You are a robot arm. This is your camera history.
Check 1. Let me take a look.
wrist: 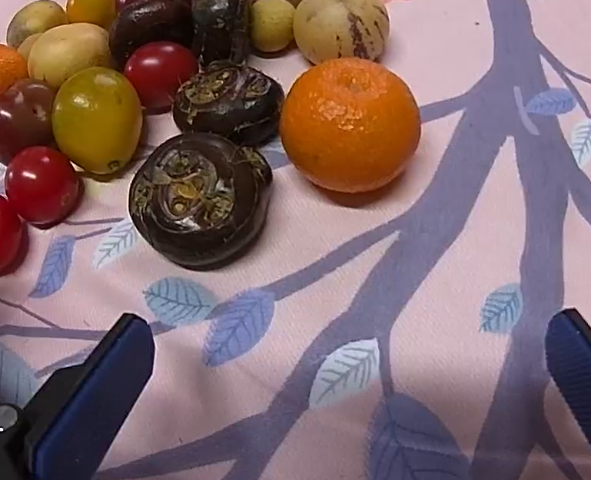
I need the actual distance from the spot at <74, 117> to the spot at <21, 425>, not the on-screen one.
127 millimetres
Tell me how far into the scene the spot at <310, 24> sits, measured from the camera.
179 millimetres
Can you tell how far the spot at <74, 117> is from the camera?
163 millimetres
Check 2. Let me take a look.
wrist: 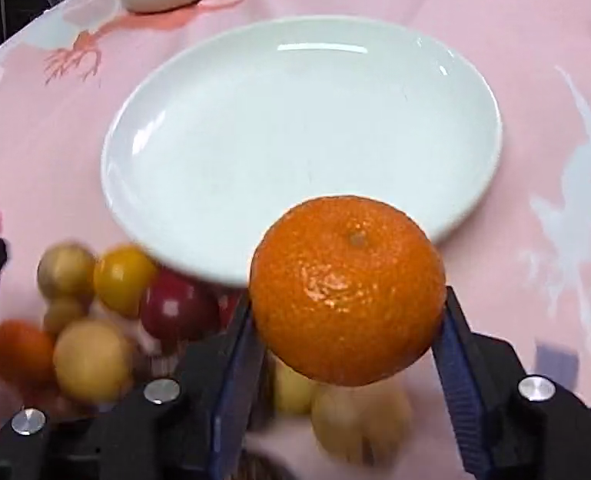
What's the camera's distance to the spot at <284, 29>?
364 millimetres
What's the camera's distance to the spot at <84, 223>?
301 millimetres
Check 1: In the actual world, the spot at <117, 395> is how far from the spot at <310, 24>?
155 millimetres
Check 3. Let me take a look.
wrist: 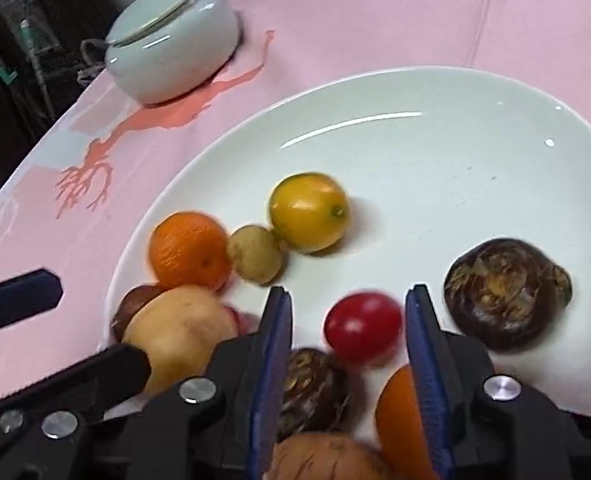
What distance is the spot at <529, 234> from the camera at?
192 millimetres
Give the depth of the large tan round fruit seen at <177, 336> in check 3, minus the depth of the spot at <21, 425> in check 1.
90 millimetres
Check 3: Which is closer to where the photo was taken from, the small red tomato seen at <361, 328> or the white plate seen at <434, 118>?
the small red tomato
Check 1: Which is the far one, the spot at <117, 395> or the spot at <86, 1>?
the spot at <86, 1>
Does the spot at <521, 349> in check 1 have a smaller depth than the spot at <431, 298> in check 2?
no
